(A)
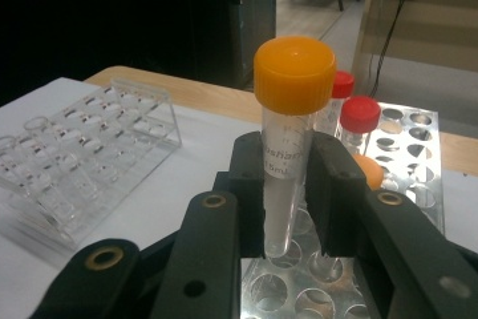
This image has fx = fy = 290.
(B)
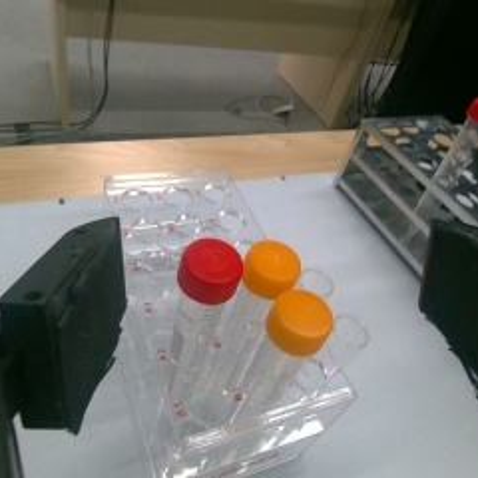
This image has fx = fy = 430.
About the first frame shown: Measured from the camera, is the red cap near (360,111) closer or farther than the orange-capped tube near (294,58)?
farther

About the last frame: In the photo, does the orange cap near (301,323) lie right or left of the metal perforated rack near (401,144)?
left

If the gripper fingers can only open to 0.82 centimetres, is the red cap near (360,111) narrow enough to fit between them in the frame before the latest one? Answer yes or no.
no

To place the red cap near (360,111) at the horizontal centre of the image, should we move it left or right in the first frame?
left

